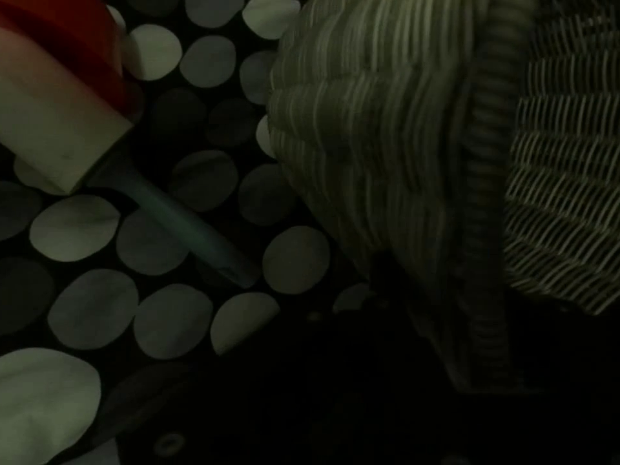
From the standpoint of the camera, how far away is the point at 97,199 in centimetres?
33.2

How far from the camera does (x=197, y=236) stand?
33.4 cm

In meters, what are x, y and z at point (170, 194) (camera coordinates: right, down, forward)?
(-0.100, -0.027, 0.347)

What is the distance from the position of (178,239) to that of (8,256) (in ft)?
0.344

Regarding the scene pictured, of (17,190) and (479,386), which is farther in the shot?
(17,190)

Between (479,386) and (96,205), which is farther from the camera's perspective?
(96,205)

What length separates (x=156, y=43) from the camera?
350 mm

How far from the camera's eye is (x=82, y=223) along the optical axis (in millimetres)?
329

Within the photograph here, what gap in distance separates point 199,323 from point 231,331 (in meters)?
0.024

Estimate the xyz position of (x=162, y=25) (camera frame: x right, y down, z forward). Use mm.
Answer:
(-106, -150, 350)

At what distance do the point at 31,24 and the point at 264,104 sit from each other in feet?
0.506

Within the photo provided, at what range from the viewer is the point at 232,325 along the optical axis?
13.74 inches

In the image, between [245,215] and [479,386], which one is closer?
[479,386]

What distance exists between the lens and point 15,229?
31.9 cm

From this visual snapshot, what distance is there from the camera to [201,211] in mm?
353

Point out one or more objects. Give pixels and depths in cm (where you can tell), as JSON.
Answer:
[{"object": "basket", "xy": [490, 129]}, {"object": "pale cylinder", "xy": [25, 103], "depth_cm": 27.9}]

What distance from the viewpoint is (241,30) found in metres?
0.359

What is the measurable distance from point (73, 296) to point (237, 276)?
0.107 m
